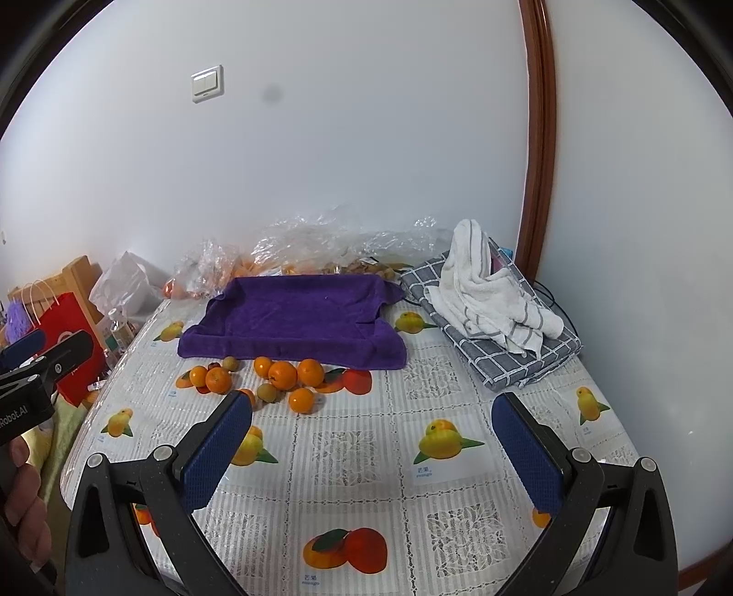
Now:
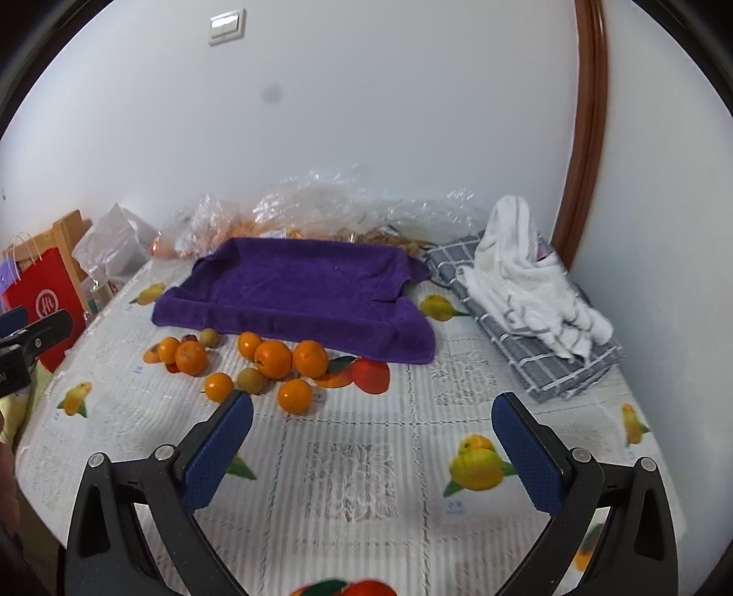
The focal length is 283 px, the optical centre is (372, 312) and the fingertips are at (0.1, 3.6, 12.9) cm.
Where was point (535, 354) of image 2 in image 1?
[489, 353]
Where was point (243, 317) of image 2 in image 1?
[255, 345]
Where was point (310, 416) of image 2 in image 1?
[313, 414]
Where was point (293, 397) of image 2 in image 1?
[300, 401]
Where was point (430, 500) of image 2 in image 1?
[404, 467]
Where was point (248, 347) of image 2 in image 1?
[263, 368]
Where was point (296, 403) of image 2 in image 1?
[303, 405]
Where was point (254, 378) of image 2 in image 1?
[270, 391]
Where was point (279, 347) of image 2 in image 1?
[286, 366]
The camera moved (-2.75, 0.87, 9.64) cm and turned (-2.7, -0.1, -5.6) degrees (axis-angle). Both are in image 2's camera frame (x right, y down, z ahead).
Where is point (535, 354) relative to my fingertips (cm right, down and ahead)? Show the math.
Same point in image 1: (489, 353)
Lens distortion: too large to triangulate
Estimated depth ≈ 29.6 cm
Right of the camera ≈ 19.6 cm
Down from the camera ≈ 5.0 cm
From the fingertips = (right, down, depth) - fingertips = (19.6, 5.0, 29.6) - (0.1, 3.6, 12.9) = (19.5, 1.4, 16.7) cm
If I closed now, would that point be between the fingertips? no
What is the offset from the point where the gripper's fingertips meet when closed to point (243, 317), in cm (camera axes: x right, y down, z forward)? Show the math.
Same point in image 1: (255, 345)
Lens distortion: small
Corrected for the turn = (255, 345) rotated by (2.7, 0.1, 5.6) degrees = (254, 320)
Parallax in x = 254 - 243 = 11 px
Pixels from centre = 254 - 372 = -118 px
Depth = (focal length * move right - pixels from centre * move ahead) / parallax = (283 * (-2.75) - (-118) * 9.64) / 11 = (-778.25 - (-1137.52)) / 11 = 359.27 / 11 = 32.7 cm
Right of the camera ≈ -16.1 cm
Down from the camera ≈ 0.6 cm
From the fingertips = (right, down, depth) - fingertips = (-16.1, 0.6, 32.7) - (0.1, 3.6, 12.9) = (-16.2, -3.0, 19.8) cm
If I closed now, would that point be between the fingertips? no
